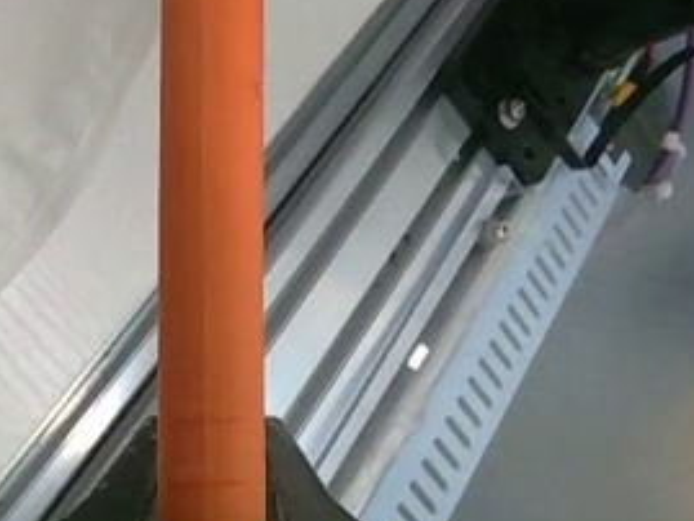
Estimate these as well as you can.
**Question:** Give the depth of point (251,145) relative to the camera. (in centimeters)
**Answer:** Its depth is about 10.3 centimeters.

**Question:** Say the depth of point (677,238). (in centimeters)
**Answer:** About 55.9 centimeters from the camera.

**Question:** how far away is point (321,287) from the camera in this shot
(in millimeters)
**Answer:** The camera is 384 millimeters from point (321,287).

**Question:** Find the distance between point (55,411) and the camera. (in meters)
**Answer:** Around 0.301 meters.

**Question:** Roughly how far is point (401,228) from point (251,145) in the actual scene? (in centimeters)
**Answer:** The distance is about 31.8 centimeters.

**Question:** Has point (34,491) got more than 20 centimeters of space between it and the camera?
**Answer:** Yes

